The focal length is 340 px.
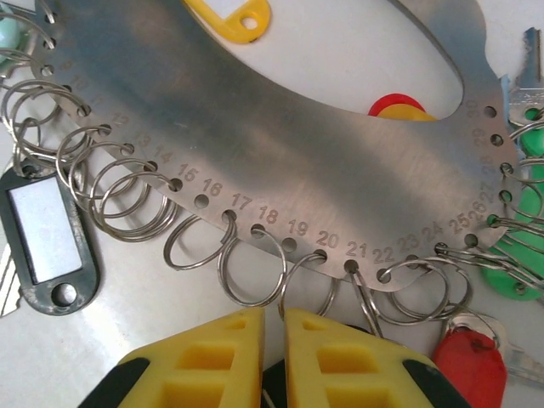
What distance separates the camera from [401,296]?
0.104 m

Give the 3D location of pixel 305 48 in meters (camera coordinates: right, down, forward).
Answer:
(0.012, -0.054, 0.116)

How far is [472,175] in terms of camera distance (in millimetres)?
107

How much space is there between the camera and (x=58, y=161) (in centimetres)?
10.4

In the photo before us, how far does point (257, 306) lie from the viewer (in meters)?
0.101

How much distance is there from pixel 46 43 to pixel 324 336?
12.5 cm

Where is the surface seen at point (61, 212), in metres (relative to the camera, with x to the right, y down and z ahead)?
(-0.064, 0.003, 0.102)

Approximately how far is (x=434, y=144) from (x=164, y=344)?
0.099m

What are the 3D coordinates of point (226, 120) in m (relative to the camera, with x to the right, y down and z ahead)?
(-0.014, -0.027, 0.109)

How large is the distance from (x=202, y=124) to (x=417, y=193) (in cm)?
7.3

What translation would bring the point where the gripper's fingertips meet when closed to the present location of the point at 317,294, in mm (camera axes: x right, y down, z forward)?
(13, -6, 9)

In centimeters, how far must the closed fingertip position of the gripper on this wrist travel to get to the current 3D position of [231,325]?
1.8

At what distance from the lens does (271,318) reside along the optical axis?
10.2 cm

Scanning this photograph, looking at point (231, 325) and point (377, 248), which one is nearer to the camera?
point (231, 325)

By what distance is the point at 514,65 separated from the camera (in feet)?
0.389

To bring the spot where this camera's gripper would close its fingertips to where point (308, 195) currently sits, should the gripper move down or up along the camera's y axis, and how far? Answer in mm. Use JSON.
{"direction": "up", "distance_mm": 36}

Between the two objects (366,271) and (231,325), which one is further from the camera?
(366,271)

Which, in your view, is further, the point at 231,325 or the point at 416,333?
the point at 416,333

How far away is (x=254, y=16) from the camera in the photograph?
0.116 m

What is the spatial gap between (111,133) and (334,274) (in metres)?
0.083

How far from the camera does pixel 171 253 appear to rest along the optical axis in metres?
0.103

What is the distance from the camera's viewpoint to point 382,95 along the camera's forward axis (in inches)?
4.50

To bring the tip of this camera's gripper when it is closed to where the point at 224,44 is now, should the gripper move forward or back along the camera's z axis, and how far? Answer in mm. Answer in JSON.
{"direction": "forward", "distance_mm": 20}

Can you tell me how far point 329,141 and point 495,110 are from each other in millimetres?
59
